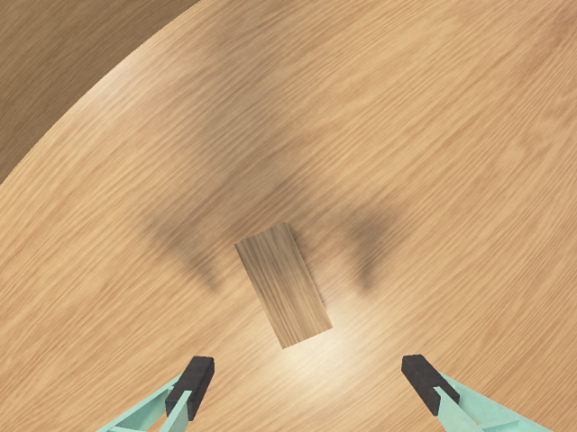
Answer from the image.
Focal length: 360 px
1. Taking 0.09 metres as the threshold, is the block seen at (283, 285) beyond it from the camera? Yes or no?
Yes
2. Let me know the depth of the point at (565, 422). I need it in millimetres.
Roughly 202 millimetres.
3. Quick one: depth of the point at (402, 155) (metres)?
Somewhere near 0.209 metres.
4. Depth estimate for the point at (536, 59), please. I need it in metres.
It's about 0.213 metres away.
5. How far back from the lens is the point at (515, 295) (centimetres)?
Looks like 20.6 centimetres.
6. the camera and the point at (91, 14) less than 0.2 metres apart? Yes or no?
No
